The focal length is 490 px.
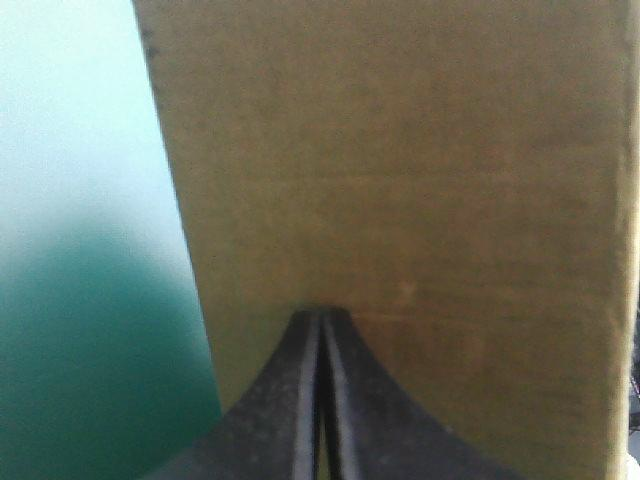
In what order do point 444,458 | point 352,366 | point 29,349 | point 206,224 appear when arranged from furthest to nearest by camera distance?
point 29,349
point 206,224
point 352,366
point 444,458

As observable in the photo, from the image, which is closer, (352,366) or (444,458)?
(444,458)

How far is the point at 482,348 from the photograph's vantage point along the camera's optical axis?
4.18 inches

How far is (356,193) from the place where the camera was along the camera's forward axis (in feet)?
0.351

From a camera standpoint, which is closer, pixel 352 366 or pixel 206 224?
pixel 352 366

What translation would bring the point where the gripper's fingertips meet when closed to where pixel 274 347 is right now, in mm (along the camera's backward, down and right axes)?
(-9, 3, -12)

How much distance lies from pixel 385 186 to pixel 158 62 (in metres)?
0.061

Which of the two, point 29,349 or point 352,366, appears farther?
point 29,349

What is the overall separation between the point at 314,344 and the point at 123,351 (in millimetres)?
258

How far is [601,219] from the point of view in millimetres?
89

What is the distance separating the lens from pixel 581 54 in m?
0.083

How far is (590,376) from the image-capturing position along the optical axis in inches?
3.90

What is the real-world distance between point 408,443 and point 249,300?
0.070 m

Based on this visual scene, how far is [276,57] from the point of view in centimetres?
10.5

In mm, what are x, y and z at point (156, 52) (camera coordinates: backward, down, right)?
(-116, -38, -37)

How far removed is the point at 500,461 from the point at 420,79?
0.283 ft

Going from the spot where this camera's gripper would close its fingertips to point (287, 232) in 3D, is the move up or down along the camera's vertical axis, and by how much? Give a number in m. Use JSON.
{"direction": "up", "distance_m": 0.027}

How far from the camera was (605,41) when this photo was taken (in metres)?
0.081

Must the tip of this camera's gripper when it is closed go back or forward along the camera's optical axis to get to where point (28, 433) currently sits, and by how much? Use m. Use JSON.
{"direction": "forward", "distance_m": 0.140}

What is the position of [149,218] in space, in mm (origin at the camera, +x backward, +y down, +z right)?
(-370, 2, -124)

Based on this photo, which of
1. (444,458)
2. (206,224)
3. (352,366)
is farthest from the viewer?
(206,224)

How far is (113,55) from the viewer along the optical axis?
405mm

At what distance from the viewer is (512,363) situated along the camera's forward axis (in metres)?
0.105

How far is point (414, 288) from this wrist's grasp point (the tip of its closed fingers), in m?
0.028

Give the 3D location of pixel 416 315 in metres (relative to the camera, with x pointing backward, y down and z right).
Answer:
(-0.110, 0.022, 0.022)

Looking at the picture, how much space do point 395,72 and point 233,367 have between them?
0.295 ft

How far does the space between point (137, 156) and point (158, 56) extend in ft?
0.936
